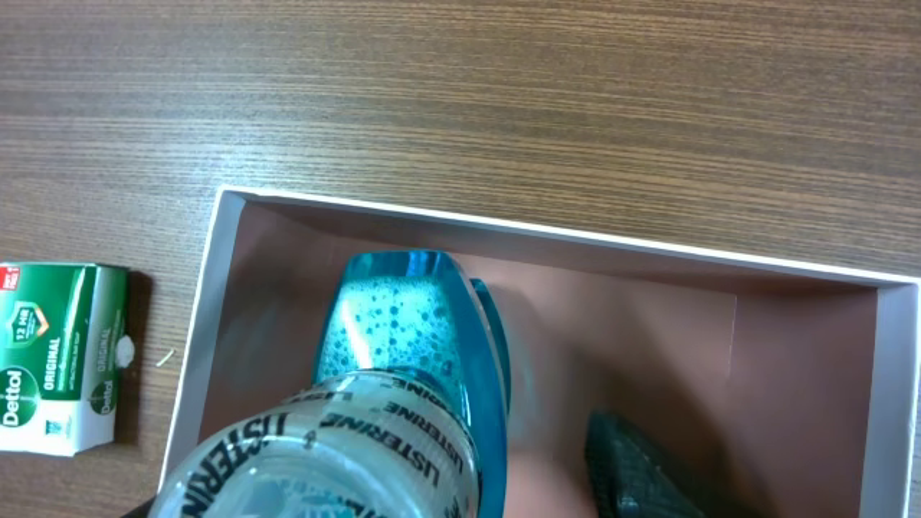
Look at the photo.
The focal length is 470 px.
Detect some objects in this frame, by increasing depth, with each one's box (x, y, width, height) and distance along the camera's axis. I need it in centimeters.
white cardboard box: [161, 187, 759, 331]; 15.9 cm
green soap box: [0, 262, 128, 194]; 21.2 cm

